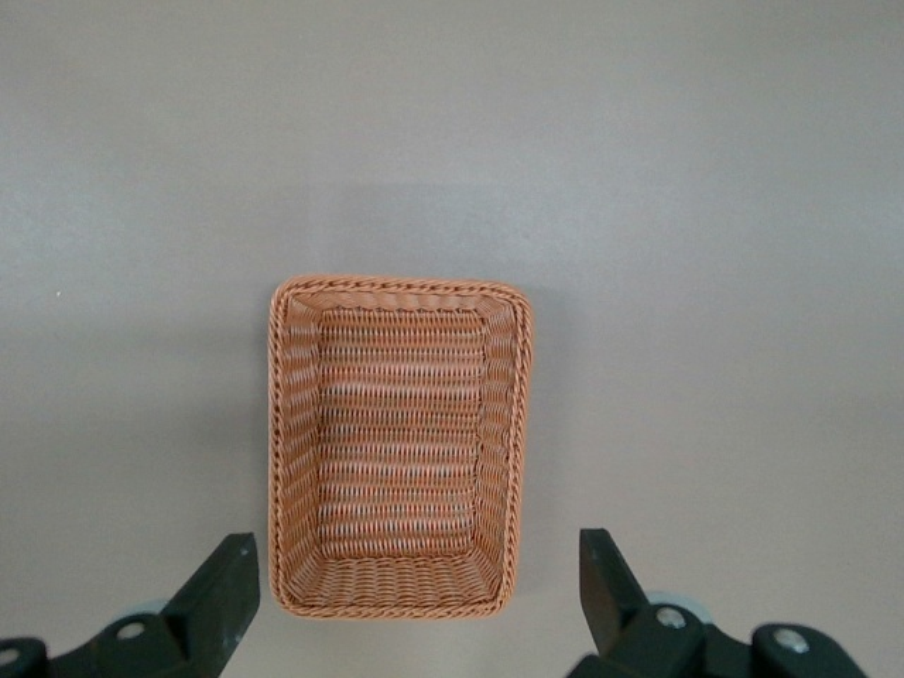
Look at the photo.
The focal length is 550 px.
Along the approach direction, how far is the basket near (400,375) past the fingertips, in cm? 40.9
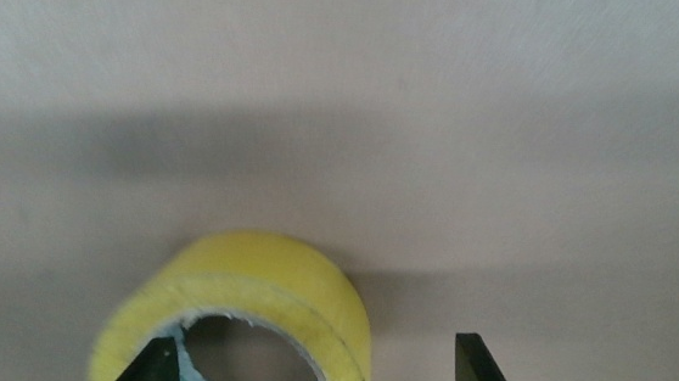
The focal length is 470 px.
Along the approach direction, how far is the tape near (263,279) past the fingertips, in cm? 0.5
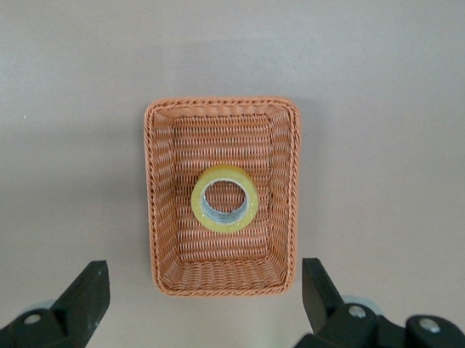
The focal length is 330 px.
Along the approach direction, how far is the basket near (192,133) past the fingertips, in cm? 41.9
